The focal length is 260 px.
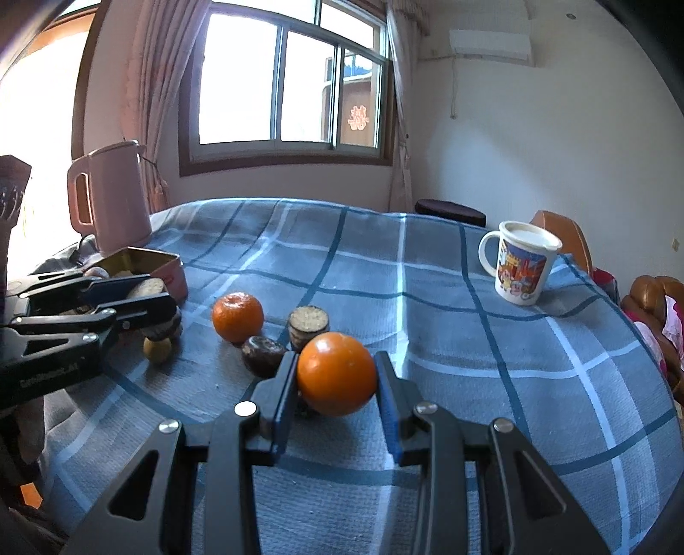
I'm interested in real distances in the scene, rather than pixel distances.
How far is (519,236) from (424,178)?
2425mm

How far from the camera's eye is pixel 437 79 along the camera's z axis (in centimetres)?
176.0

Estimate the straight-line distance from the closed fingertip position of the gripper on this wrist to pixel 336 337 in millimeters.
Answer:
26

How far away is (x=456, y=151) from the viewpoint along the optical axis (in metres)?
2.007

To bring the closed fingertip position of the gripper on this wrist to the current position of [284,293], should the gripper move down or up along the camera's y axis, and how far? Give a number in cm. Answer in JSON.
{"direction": "up", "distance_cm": 3.6}

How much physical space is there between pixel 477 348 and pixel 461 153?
2.464 meters

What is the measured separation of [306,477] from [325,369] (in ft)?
0.259

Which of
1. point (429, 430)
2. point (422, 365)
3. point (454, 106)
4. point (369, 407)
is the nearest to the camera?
point (429, 430)

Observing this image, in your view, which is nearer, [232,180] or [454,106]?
[232,180]

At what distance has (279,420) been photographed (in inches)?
2.83

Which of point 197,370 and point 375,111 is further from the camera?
point 375,111

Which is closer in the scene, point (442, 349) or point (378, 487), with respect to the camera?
point (378, 487)

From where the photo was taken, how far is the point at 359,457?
132mm

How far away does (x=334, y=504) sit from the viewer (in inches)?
4.12

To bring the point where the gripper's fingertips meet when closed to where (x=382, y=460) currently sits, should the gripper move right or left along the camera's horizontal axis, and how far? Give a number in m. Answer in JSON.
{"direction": "right", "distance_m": 0.027}

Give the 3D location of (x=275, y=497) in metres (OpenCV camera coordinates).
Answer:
(-0.031, 0.111, 0.107)

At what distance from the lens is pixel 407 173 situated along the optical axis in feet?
7.307

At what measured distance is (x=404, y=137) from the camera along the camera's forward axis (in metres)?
2.060

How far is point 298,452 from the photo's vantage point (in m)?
0.134

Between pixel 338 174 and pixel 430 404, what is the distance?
1.957 metres

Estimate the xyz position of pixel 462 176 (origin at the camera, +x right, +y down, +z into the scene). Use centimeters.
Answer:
(121.1, -108.7, 207.7)

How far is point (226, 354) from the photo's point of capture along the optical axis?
20.3 cm

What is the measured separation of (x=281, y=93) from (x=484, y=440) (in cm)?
176.6

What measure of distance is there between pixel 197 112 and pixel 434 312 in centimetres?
136.0

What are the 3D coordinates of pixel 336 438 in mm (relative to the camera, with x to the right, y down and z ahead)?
(2, 90, 144)

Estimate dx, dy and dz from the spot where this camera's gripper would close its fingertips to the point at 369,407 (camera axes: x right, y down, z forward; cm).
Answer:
(2.3, 4.2, 3.6)

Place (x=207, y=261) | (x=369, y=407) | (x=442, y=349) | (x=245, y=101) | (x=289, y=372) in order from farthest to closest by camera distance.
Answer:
(x=245, y=101), (x=207, y=261), (x=442, y=349), (x=369, y=407), (x=289, y=372)
